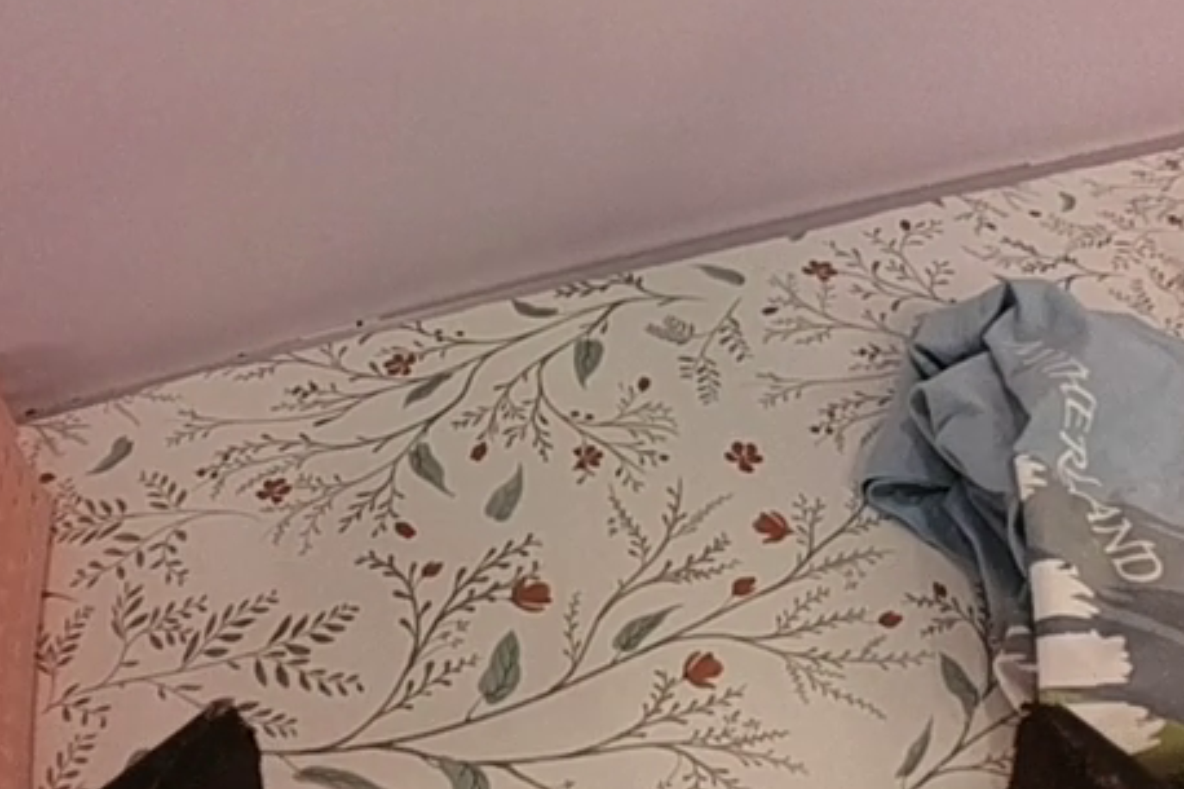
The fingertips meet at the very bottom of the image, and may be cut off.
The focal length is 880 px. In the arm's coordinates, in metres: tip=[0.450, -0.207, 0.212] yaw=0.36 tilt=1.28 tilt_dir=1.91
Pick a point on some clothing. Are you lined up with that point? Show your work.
Clothing: at (1068, 448)
Spot straight below the gripper: below the picture
Gap right in the picture: about 0.170 m
Gap up in the picture: about 0.158 m
Picture right, in the arm's axes = (cos(yaw), sin(yaw)) = (cos(0.36), sin(0.36)) = (0.936, 0.352)
Picture up, in the arm's axes = (-sin(yaw), cos(yaw)) = (-0.352, 0.936)
Move = gap right * picture right + gap up * picture up = 0.170 * (0.936, 0.352) + 0.158 * (-0.352, 0.936) = (0.104, 0.208) m
New position = tip + move = (0.450, -0.207) + (0.104, 0.208) = (0.554, 0.001) m
Length of the move = sqrt(0.104^2 + 0.208^2) = 0.233 m
Lined up (within 0.02 m)? 0.233 >= 0.02, so no
